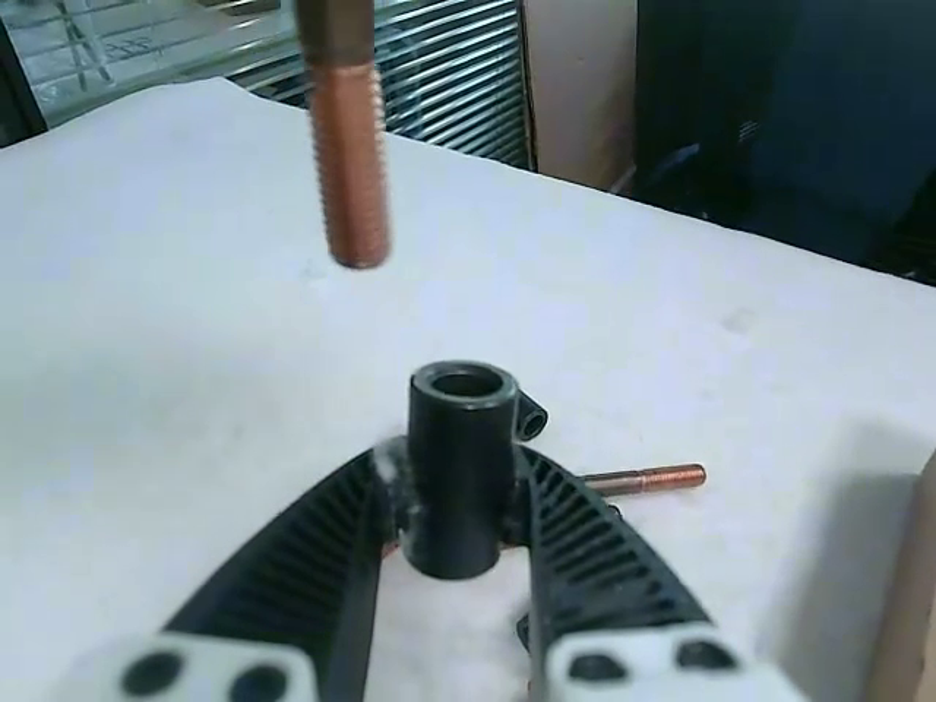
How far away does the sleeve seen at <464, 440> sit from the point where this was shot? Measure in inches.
4.3 inches
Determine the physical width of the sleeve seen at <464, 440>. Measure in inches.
0.7 inches
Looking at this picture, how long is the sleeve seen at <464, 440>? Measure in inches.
1.6 inches
